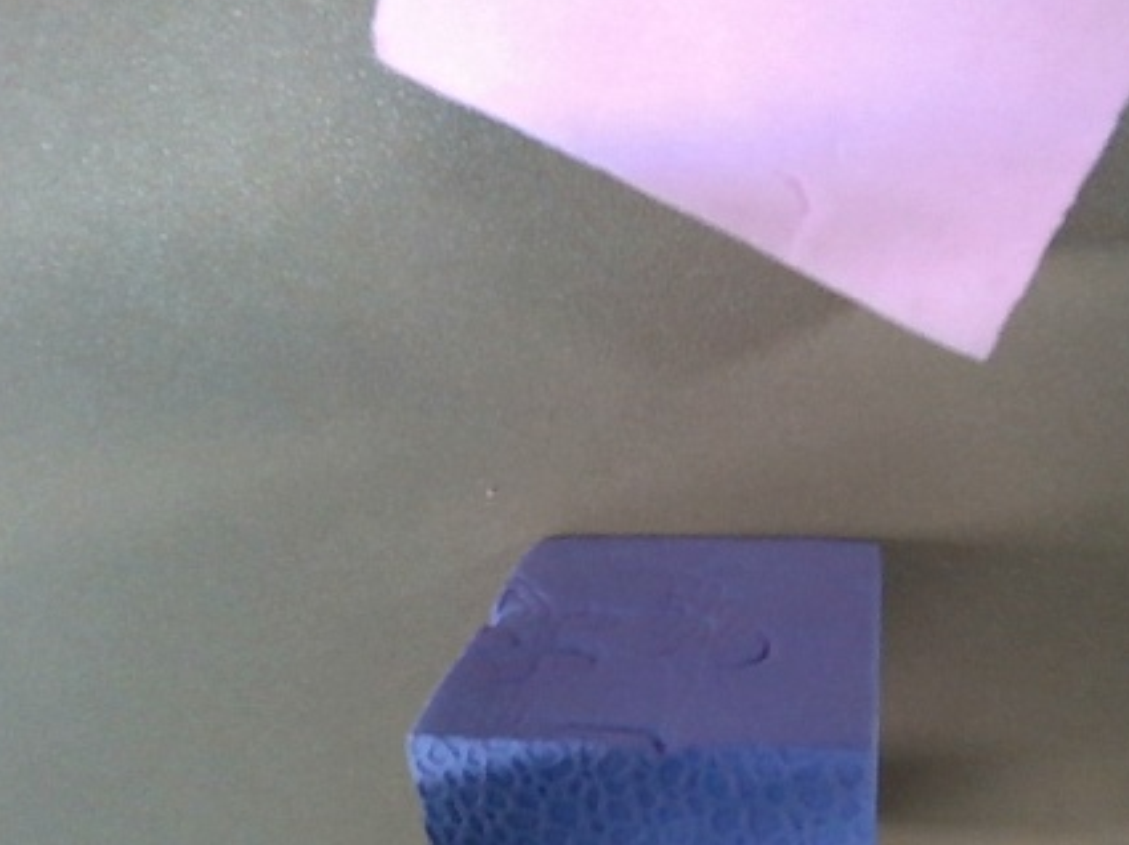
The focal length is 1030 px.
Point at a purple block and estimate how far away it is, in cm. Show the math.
Location: (660, 806)
Edges: (422, 810), (874, 815)
Size in the image = sqrt((874 - 422)^2 + (815 - 810)^2) = 452 px
Real size ≈ 5.5 cm
Depth = focal length * real size / size in the image = 1030 * 5.5 / 452 = 12.5 cm
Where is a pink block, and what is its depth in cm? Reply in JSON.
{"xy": [777, 104], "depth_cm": 8.6}
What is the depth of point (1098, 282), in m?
0.147
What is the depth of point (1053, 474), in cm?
16.0
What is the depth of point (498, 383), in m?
0.165
